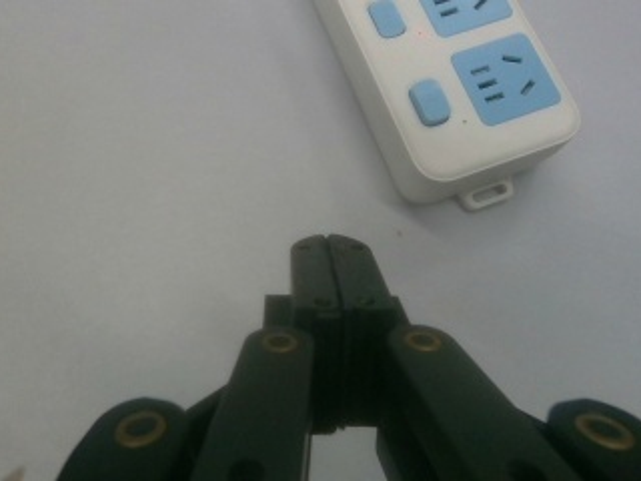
Distance from the spot at 109,75 to the white power strip at 449,91, in mm? A rough figure will do. Return JSON. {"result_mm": 154}
Distance from the spot at 575,277 to the spot at 603,31, in mm? A rough figure will do. Return JSON. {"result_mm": 125}
Distance from the spot at 111,293 to the spot at 455,299, in mm? A rough figure will do. Return JSON. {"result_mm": 144}
